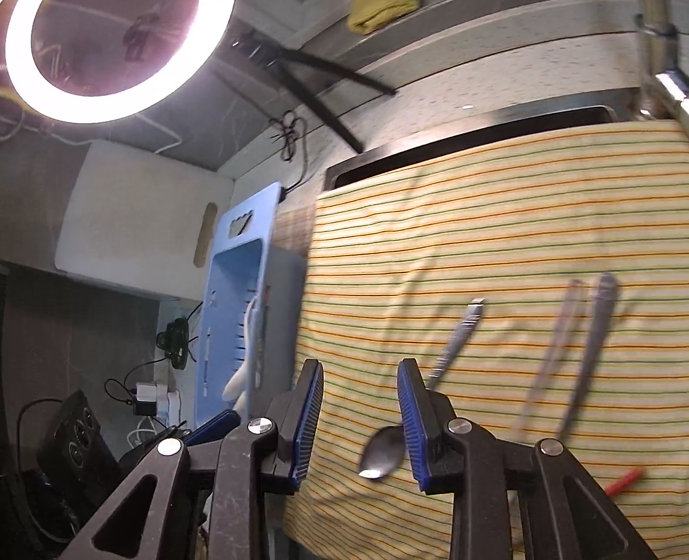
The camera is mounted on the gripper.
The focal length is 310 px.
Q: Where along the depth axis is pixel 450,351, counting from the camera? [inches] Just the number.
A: 8.1
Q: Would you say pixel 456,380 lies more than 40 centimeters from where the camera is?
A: No.
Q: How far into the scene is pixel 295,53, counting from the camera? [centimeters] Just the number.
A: 27.9
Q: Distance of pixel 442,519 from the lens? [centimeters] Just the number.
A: 16.8
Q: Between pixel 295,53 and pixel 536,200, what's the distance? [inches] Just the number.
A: 11.6
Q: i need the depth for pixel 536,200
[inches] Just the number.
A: 7.1
